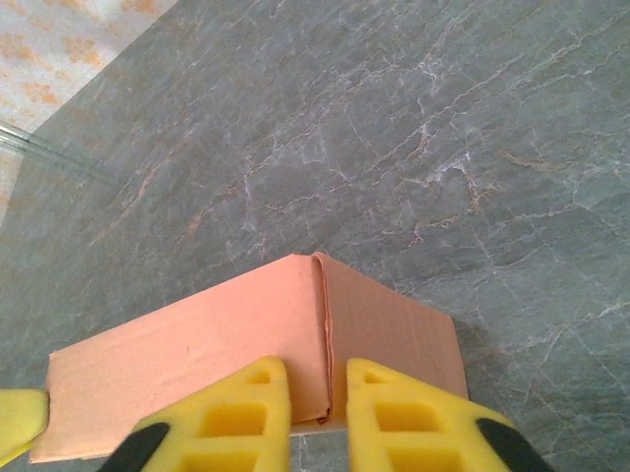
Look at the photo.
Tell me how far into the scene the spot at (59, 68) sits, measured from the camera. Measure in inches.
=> Around 23.3 inches
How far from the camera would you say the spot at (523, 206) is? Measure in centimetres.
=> Around 16.9 centimetres
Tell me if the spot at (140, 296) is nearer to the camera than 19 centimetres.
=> No
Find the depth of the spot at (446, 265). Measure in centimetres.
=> Around 18.1 centimetres
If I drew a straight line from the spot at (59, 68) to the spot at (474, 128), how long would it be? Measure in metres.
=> Around 0.657 metres
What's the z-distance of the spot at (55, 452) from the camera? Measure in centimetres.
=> Around 14.4 centimetres
